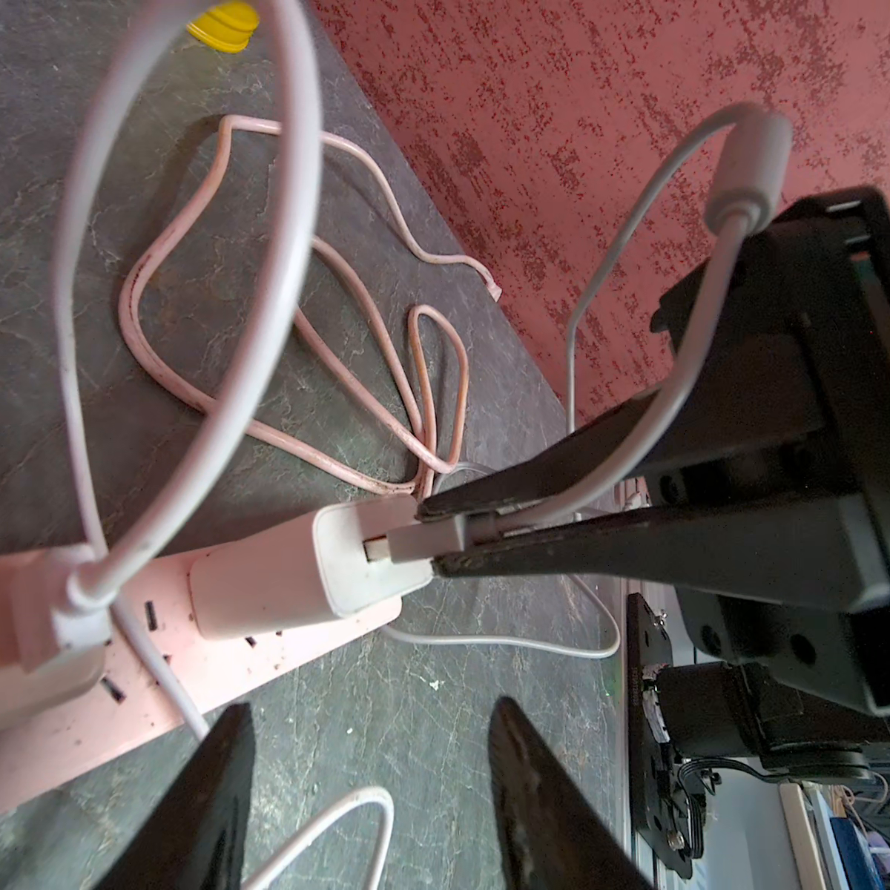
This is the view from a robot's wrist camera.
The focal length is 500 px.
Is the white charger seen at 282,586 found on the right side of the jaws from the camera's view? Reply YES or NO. NO
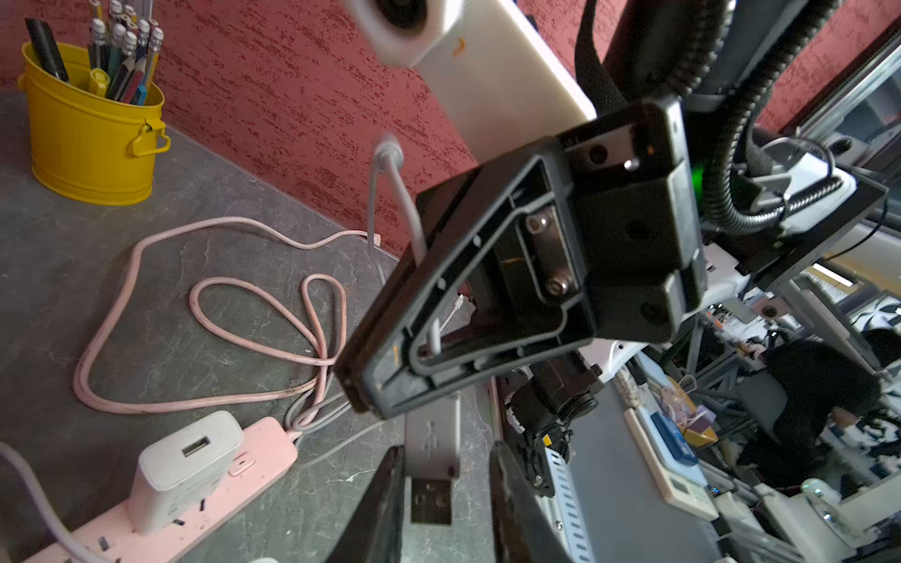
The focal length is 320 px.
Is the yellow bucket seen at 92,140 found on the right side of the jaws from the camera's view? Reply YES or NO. NO
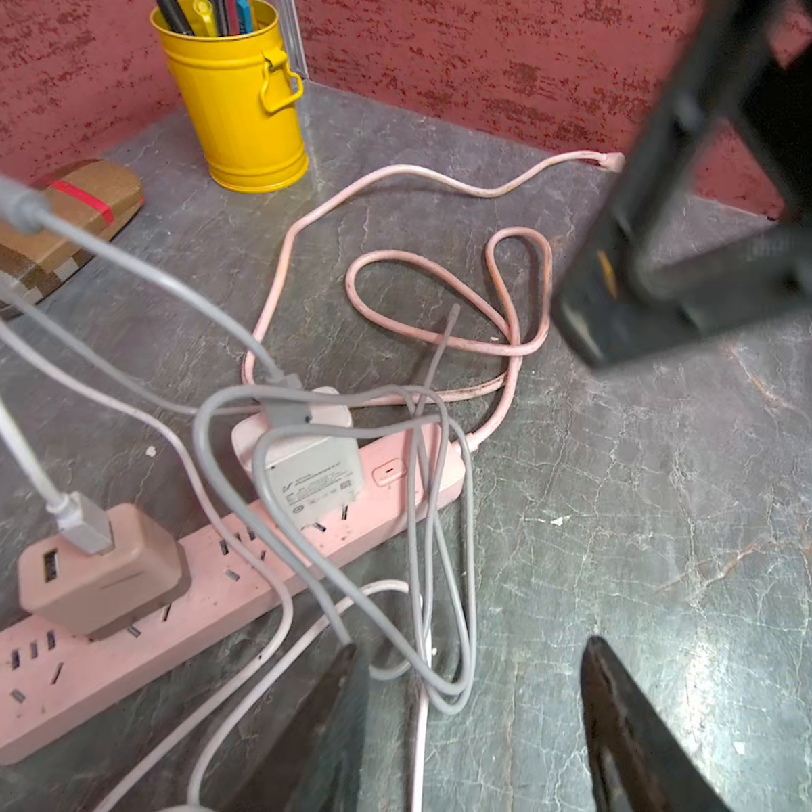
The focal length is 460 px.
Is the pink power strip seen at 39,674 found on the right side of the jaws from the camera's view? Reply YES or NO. NO
